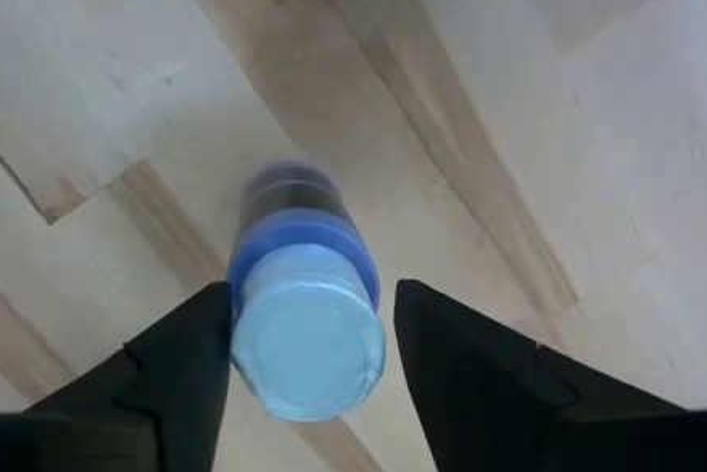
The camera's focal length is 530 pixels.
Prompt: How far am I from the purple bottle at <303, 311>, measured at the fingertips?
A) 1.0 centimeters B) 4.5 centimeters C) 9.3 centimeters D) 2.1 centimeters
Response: D

